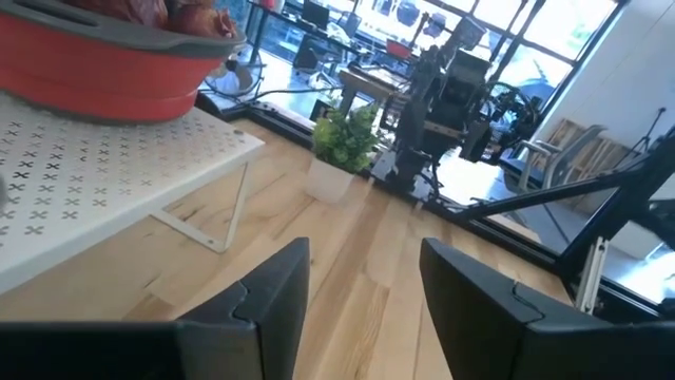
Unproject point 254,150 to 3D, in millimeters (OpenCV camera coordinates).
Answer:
(-78, -39, 312)

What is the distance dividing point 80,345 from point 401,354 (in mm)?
366

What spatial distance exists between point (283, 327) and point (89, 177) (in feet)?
0.600

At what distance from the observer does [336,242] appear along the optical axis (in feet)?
1.578

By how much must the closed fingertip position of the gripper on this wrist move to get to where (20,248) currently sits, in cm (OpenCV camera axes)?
(-14.4, 0.4, 3.2)

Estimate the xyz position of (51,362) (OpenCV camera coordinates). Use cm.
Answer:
(-3.0, 1.7, 3.5)

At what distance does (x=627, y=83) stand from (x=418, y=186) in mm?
3477

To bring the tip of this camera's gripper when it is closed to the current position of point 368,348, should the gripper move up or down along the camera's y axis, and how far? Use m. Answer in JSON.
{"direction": "down", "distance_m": 0.138}

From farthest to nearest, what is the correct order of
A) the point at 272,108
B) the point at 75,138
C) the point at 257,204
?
the point at 272,108
the point at 257,204
the point at 75,138

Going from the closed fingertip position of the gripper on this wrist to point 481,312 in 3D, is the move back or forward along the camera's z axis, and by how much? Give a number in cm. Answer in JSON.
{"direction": "back", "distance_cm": 3.9}

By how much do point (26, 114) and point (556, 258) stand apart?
2.656ft

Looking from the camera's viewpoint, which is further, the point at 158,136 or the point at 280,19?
the point at 280,19

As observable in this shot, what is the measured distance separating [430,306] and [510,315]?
0.124 ft

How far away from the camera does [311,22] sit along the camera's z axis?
3.799 m

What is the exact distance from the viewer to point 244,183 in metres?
0.335

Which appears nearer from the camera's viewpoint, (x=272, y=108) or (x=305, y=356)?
(x=305, y=356)

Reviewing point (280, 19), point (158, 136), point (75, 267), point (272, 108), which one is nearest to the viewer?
point (158, 136)

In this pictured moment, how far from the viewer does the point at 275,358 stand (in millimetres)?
67

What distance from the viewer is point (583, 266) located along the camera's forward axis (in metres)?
0.647

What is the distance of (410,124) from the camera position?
492 mm

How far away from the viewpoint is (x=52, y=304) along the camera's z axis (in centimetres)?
26.2

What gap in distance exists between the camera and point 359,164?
50.1 centimetres

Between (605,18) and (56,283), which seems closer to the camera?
(56,283)

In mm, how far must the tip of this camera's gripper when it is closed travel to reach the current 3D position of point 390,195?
591

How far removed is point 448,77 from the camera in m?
0.490

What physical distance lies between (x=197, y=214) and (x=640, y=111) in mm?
3979

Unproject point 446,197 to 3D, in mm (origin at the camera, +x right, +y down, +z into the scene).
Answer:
(227, 10, 725)
